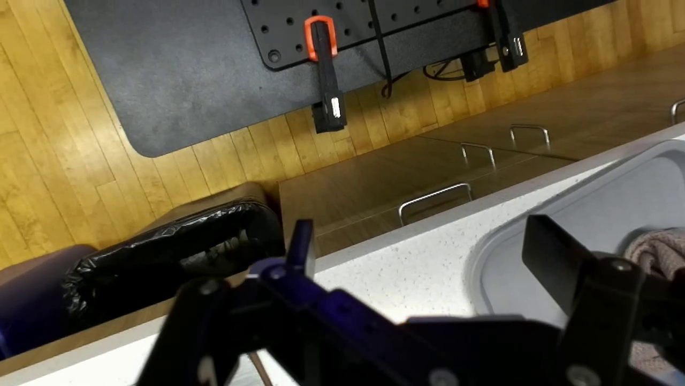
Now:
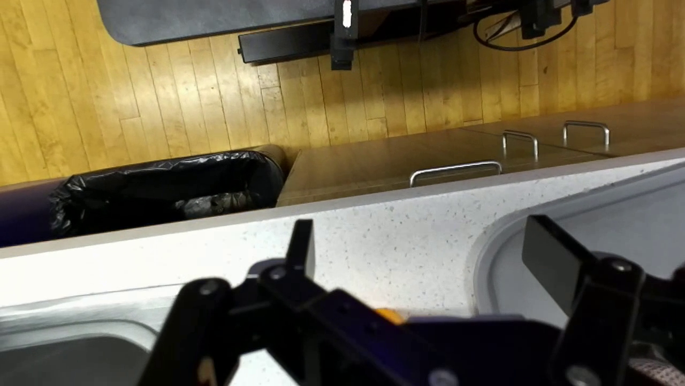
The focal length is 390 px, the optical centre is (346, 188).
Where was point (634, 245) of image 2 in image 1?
[583, 236]
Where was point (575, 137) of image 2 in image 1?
[521, 139]
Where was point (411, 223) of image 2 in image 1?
[413, 257]
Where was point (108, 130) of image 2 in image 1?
[86, 199]
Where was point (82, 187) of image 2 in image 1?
[92, 268]
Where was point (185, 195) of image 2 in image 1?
[188, 253]
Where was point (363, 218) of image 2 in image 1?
[376, 261]
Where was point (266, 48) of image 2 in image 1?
hidden
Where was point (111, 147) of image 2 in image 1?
[91, 214]
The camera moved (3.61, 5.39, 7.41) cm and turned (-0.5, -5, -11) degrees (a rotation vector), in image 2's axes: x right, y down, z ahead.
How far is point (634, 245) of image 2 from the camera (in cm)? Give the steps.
Same point in image 1: (583, 236)
Lens distortion: small
With the camera's turn undone = (583, 236) rotated by (0.5, 5, 11) degrees = (617, 285)
Disparity in y = 285 - 245 = 40 px
Pixels from centre = 285 - 188 = 97 px
Depth = (focal length * move down - pixels from centre * move ahead) / disparity = (390 * 5.39 - 97 * 7.41) / 40 = (2102.1 - 718.77) / 40 = 1383.33 / 40 = 34.6 cm
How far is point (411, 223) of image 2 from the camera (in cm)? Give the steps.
Same point in image 1: (413, 257)
Lens distortion: small
With the camera's turn undone = (413, 257) rotated by (0.5, 5, 11) degrees = (434, 270)
Disparity in y = 270 - 223 = 47 px
Pixels from centre = 270 - 188 = 82 px
Depth = (focal length * move down - pixels from centre * move ahead) / disparity = (390 * 5.39 - 82 * 7.41) / 47 = (2102.1 - 607.62) / 47 = 1494.48 / 47 = 31.8 cm
